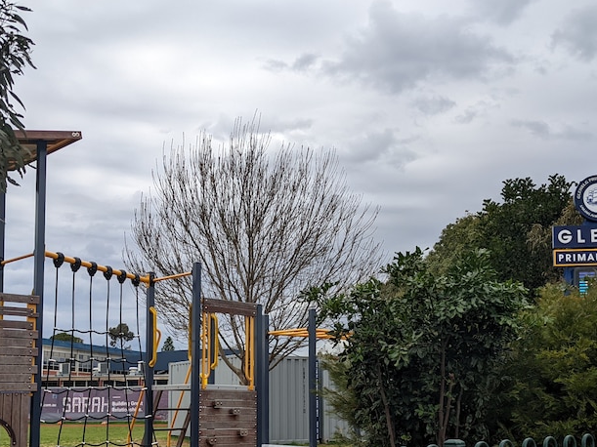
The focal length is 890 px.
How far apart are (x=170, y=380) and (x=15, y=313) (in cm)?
1789

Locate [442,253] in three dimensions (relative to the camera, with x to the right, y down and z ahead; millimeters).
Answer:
(6219, 1290, 38529)

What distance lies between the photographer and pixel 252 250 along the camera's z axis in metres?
19.4

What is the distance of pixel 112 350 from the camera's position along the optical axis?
43320 mm

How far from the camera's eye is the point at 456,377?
8028mm

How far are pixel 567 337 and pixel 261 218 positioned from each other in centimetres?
1124

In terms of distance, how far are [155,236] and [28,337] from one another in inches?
431

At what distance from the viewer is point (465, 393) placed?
26.9ft

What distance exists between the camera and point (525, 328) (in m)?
7.96

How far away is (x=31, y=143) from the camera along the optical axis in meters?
9.47

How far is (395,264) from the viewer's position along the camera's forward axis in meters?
8.53

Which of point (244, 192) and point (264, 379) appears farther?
point (244, 192)

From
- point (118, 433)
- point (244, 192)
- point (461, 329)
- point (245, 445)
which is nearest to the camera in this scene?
point (461, 329)

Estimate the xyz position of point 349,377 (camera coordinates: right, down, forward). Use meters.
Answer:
(0.49, 1.49, 8.65)

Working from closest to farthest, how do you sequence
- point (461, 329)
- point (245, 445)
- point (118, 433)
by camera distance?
point (461, 329) < point (245, 445) < point (118, 433)

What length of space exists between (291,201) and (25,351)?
434 inches

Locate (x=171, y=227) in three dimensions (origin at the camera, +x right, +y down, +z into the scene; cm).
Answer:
(-279, 10, 1971)

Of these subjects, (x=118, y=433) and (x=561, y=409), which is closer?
(x=561, y=409)

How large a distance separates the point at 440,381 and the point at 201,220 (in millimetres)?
11884

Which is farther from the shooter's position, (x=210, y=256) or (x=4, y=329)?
(x=210, y=256)

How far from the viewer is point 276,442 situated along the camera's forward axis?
73.1 feet

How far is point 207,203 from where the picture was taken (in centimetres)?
1945

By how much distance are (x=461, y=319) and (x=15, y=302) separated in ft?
14.4
